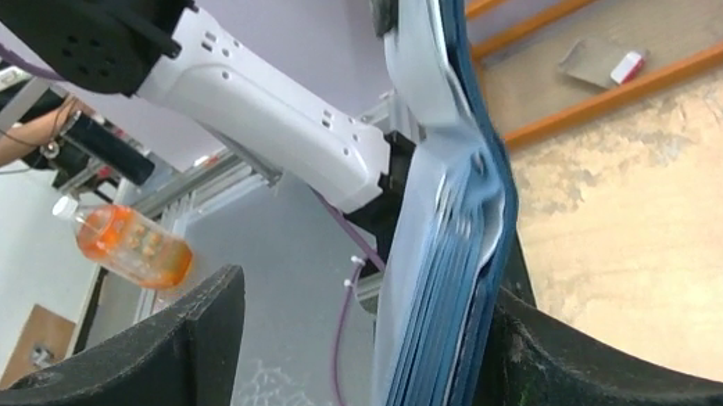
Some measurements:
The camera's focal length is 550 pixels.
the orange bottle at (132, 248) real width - 9.1 centimeters
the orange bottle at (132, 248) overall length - 21.3 centimeters
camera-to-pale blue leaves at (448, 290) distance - 8.9 centimeters
